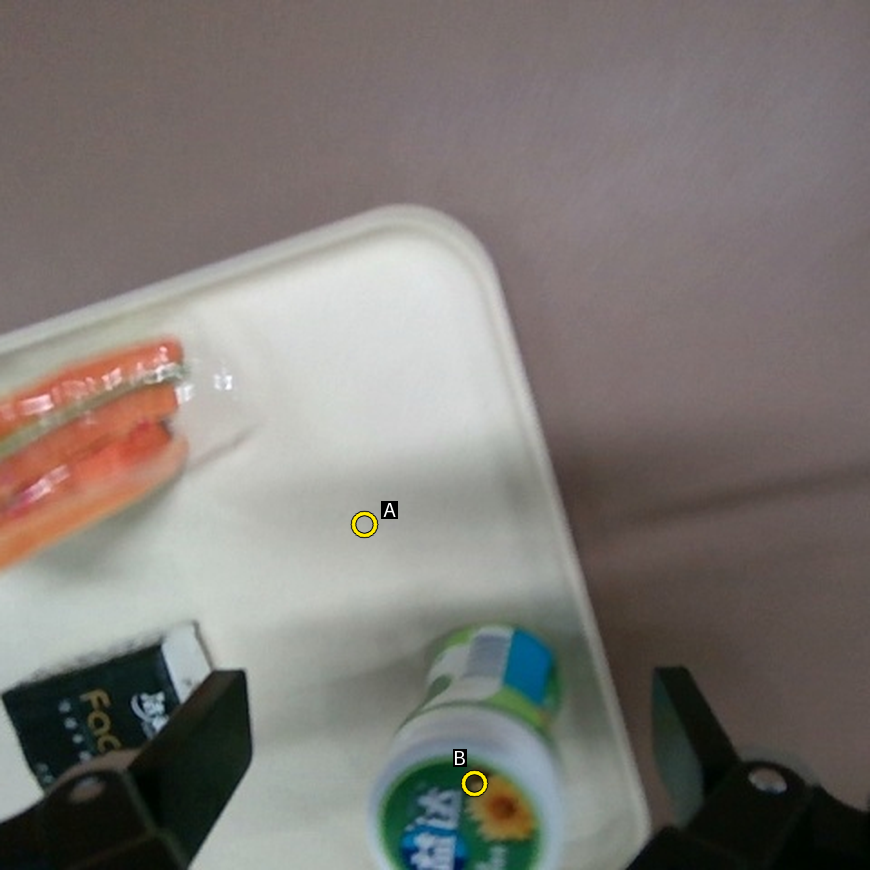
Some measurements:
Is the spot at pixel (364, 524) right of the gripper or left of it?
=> Left, as far as I can tell.
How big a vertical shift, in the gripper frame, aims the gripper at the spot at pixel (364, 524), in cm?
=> A correction of 0.6 centimetres up.
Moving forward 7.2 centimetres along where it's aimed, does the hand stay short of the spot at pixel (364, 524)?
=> yep
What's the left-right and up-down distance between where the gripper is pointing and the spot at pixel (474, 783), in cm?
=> Translate 0.3 centimetres right and 4.1 centimetres down.
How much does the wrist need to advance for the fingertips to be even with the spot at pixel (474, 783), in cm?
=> Roughly 2.2 centimetres.
